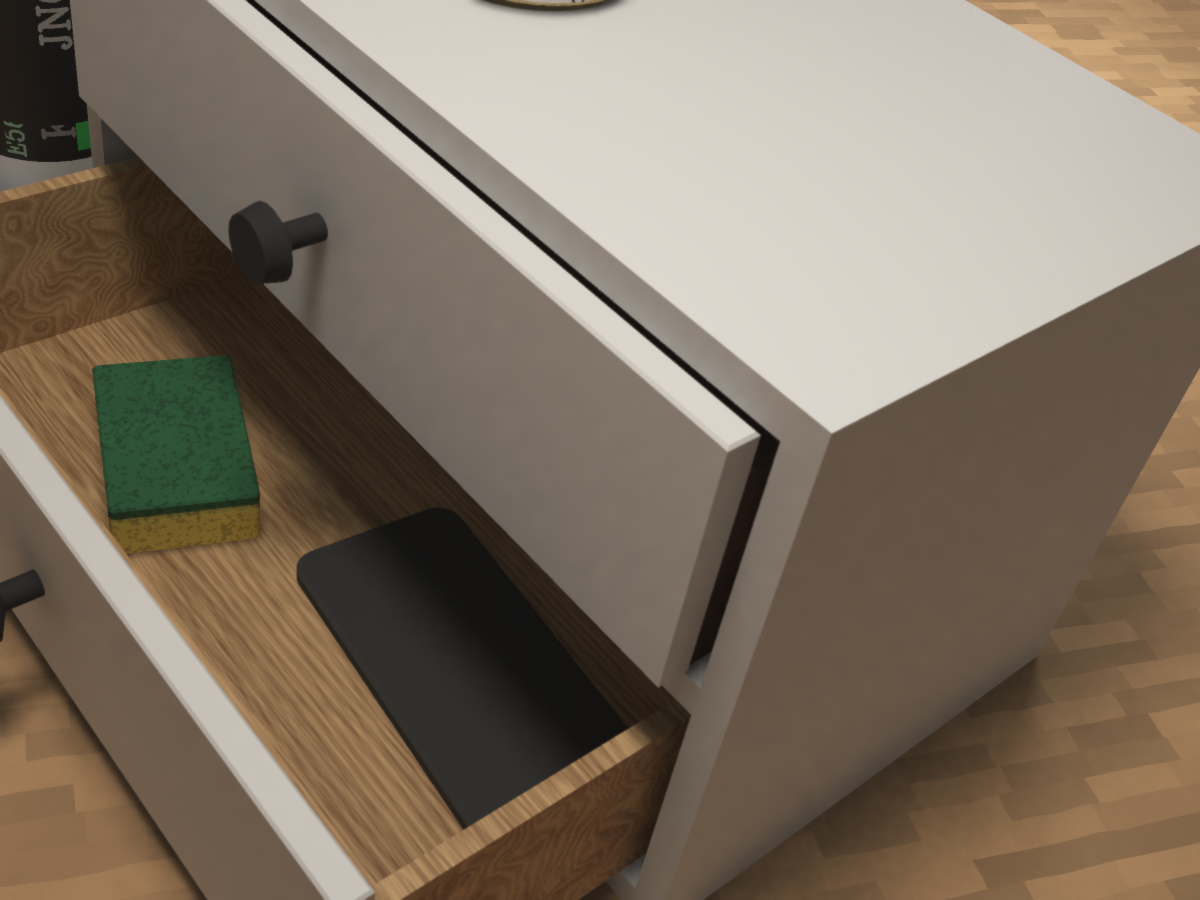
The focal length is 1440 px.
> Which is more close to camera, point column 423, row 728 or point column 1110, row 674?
point column 423, row 728
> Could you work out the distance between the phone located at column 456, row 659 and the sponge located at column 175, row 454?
5.7 in
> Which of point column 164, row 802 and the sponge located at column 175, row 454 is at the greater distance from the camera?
the sponge located at column 175, row 454
